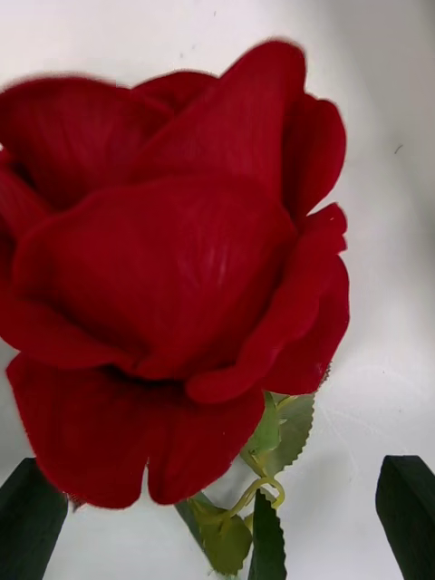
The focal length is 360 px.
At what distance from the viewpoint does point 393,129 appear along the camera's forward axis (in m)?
0.108

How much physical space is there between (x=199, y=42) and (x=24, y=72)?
5.1cm

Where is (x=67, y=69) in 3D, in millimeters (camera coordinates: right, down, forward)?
(-42, -64, 102)

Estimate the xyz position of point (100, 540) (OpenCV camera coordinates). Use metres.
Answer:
(-0.043, 0.095, 0.134)

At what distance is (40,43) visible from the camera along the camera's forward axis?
10.1 centimetres

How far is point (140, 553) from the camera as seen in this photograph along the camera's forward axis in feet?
0.444

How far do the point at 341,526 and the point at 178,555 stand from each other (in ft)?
0.208

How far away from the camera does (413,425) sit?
5.02 inches

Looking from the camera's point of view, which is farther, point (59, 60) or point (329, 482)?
point (329, 482)

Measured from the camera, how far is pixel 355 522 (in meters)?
0.135

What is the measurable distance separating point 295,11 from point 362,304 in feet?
0.297

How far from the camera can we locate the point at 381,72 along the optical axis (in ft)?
0.343

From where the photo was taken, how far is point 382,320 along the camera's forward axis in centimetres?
11.9

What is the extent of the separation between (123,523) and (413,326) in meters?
0.127

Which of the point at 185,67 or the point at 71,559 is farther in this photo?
the point at 71,559

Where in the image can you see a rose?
[172,272]

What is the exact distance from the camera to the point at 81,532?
5.23 inches
